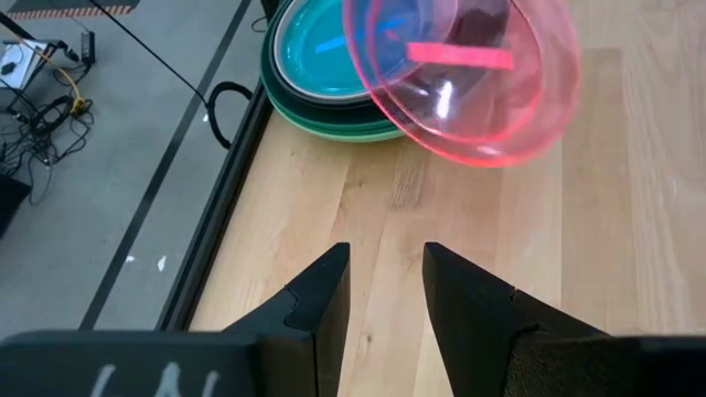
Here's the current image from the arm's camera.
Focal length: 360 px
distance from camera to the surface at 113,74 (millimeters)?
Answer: Close to 2279 mm.
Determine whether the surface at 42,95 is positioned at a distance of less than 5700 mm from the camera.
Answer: yes
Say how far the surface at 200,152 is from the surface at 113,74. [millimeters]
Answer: It comes to 1110 mm.
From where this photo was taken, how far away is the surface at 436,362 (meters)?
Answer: About 0.267 m.
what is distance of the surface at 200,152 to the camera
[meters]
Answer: The surface at 200,152 sits about 1.765 m away.
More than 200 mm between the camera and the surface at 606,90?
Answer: yes
